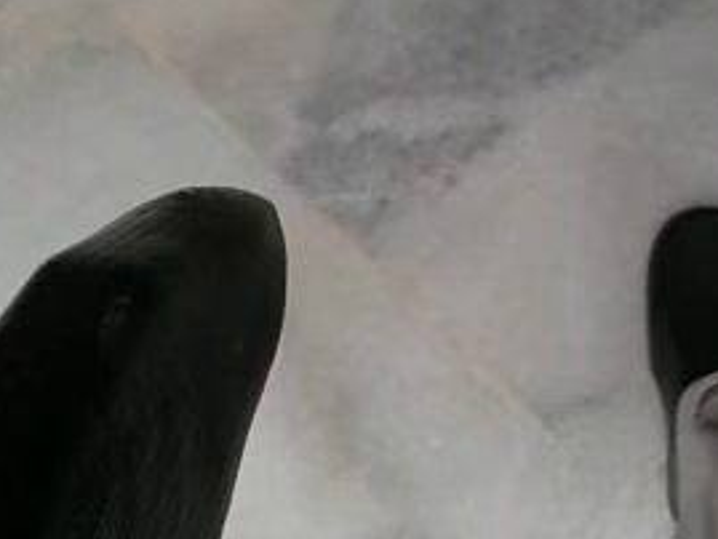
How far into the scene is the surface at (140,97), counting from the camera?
Roughly 0.684 m.
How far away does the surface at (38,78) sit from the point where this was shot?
That's 0.699 m.
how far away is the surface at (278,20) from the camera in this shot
Roughly 0.656 m from the viewpoint.
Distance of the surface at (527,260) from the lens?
0.639 m.
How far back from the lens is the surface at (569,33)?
Somewhere near 0.615 m.
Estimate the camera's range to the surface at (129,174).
Approximately 0.692 m.
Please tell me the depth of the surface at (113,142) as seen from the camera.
Maybe 0.692 m.
